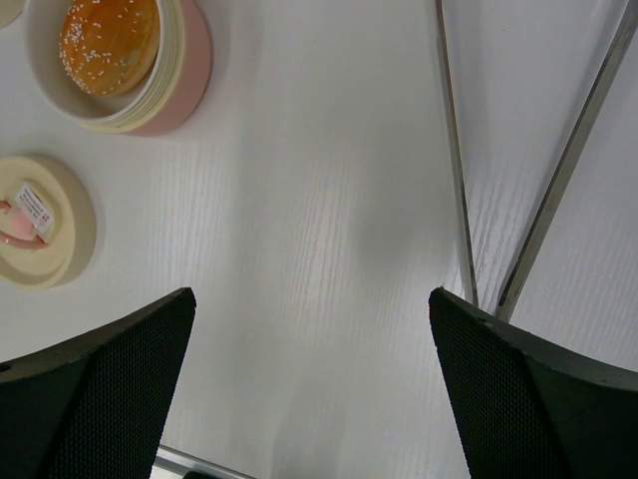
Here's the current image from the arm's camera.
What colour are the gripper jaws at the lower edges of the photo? Black
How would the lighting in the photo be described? Rather dim, with soft reflections
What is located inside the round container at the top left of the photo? A seeded bun
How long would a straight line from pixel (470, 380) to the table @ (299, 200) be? Straight line: 19.0 cm.
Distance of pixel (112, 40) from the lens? Somewhere near 24.0 cm.
